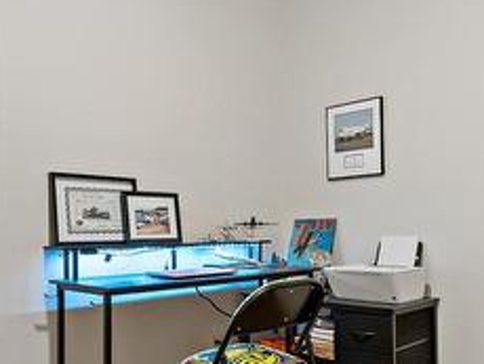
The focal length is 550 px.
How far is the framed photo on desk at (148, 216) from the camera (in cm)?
285.5
